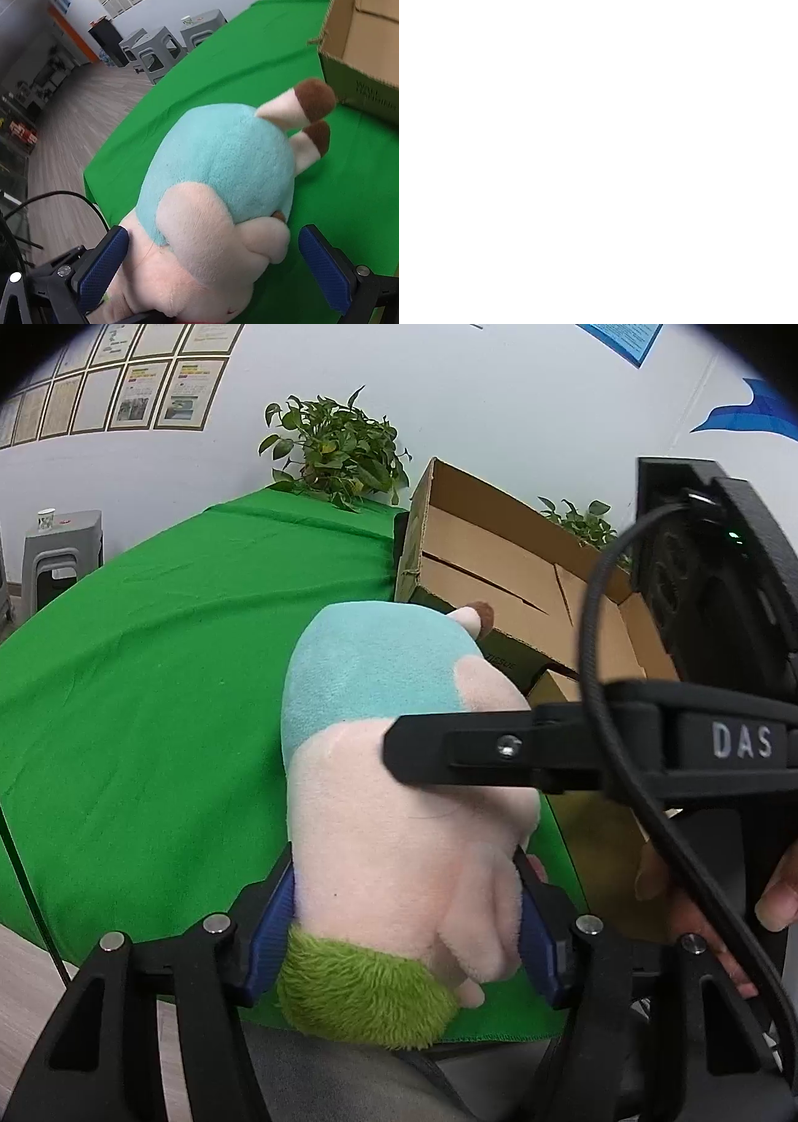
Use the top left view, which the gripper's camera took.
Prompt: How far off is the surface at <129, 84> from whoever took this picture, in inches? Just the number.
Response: 107.9

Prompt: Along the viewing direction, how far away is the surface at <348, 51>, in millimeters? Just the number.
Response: 206

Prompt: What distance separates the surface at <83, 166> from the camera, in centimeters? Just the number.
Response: 224.0

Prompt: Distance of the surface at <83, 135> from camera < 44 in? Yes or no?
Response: no

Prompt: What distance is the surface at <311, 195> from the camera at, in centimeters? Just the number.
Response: 19.1

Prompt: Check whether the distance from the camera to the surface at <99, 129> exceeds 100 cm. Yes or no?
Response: yes

